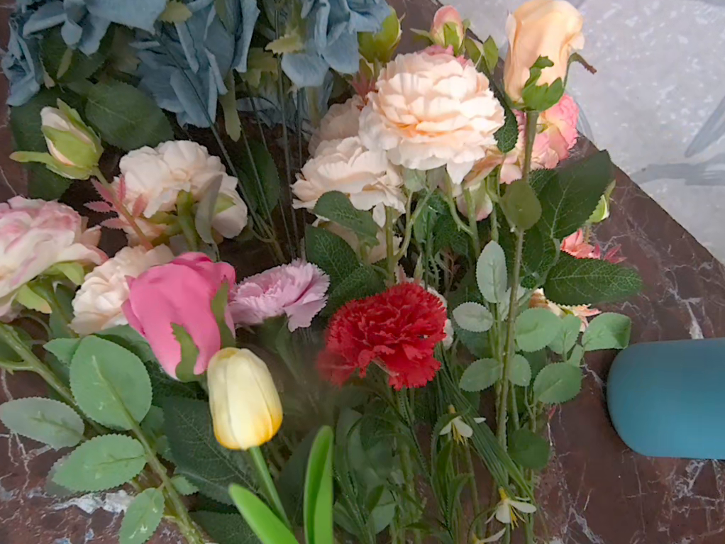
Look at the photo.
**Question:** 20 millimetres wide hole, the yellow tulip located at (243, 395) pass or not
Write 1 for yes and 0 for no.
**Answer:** 0

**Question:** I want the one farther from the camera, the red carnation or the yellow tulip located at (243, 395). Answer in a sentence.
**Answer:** The red carnation is more distant.

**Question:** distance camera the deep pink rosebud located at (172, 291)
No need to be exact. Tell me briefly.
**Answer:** Roughly 230 millimetres from the viewpoint.

